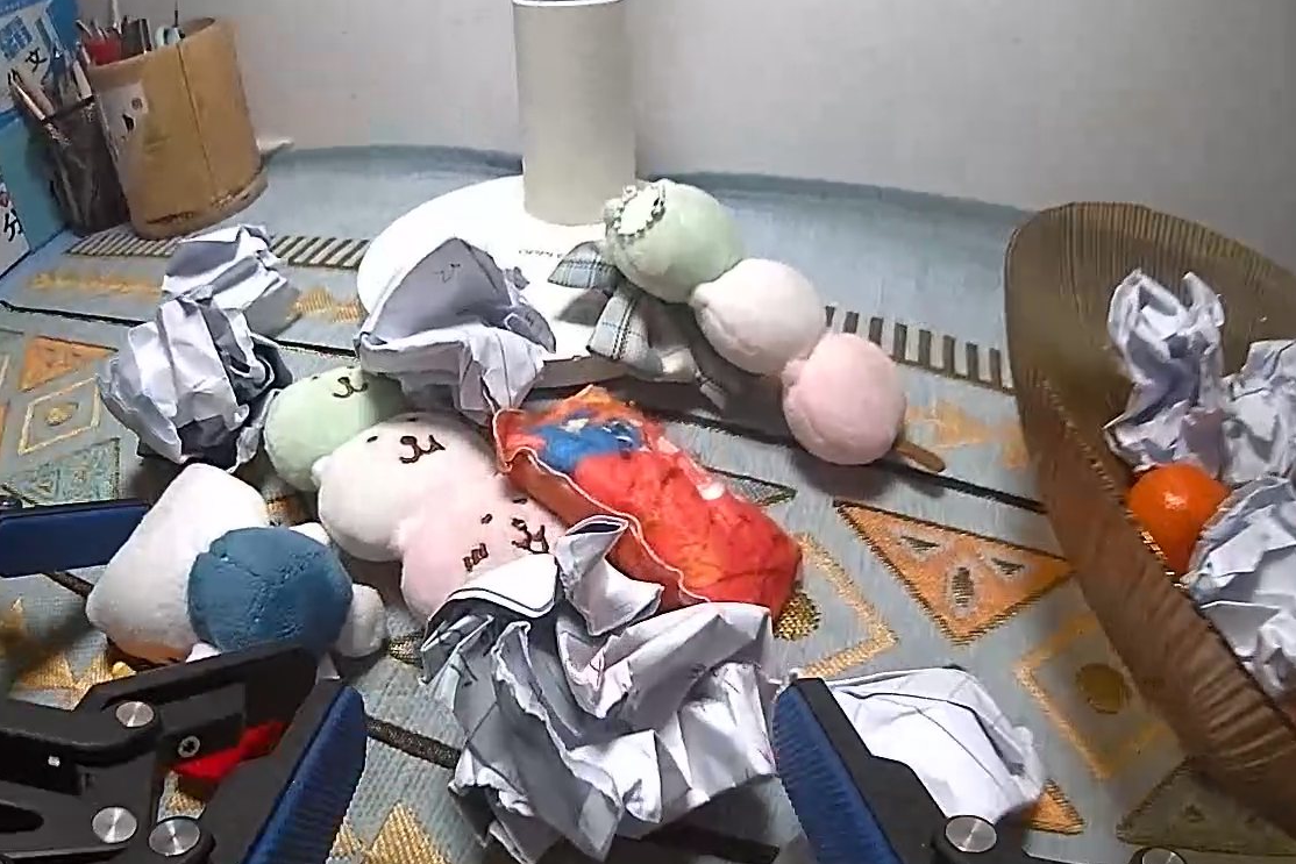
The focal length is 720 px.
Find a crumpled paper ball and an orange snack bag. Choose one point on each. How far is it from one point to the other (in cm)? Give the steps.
Crumpled paper ball: pixel (604, 716), depth: about 11.5 cm
Orange snack bag: pixel (650, 507), depth: about 16.5 cm
Offset across the image: about 3.7 cm
Depth offset = 16.5 - 11.5 = 5.0 cm
Distance = sqrt(offset across the image^2 + depth offset^2) = sqrt(3.7^2 + 5.0^2) = 6.2 cm
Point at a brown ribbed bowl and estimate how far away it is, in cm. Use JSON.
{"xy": [1127, 565], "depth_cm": 10.9}
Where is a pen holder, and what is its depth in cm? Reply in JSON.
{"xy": [185, 147], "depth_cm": 32.9}
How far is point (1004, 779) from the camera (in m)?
0.11
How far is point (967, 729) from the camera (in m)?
0.12
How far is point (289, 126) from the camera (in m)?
0.39
